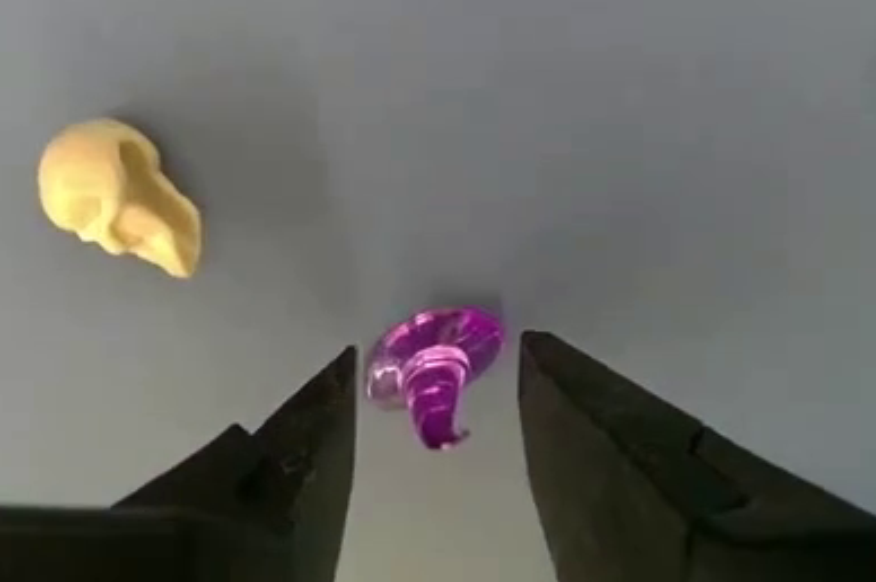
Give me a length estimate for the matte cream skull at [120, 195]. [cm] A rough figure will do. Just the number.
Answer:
2
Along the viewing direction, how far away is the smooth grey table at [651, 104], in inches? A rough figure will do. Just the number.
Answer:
4
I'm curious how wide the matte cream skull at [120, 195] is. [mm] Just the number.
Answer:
16
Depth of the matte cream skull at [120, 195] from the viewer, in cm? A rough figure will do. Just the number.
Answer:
10
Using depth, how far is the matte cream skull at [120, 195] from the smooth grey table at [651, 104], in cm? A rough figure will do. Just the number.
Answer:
7
